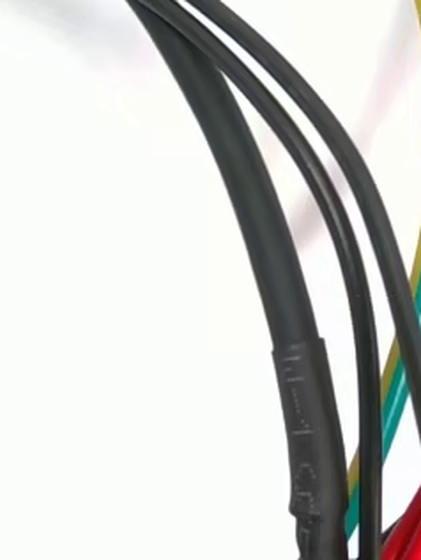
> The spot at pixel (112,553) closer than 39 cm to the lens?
Yes.
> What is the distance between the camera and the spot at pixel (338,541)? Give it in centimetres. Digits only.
8.5
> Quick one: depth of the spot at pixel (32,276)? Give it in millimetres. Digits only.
167
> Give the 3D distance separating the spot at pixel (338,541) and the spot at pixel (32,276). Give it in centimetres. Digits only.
10.6
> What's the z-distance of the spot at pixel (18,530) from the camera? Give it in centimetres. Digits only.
18.5
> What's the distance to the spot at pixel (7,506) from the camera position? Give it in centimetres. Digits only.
18.3
